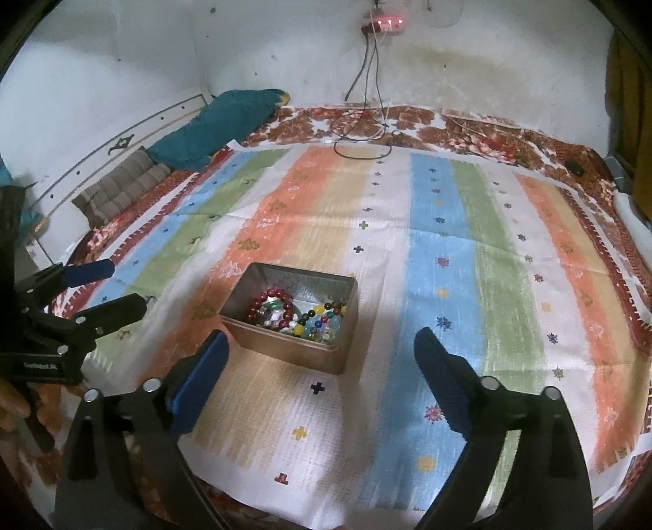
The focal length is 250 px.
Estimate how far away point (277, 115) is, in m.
0.971
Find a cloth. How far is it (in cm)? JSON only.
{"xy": [236, 113], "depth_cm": 85.1}
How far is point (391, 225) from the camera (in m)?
0.426
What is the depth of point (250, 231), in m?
0.463
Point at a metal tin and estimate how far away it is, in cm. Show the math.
Pixel: (316, 288)
Edge pixels: (277, 358), (300, 269)
Apparent size = √((300 − 277)² + (358 − 269)²) = 92 px
True size ≈ 11.0 cm
Depth = focal length × true size / apparent size = 250 × 11.0 / 92 = 29.9 cm
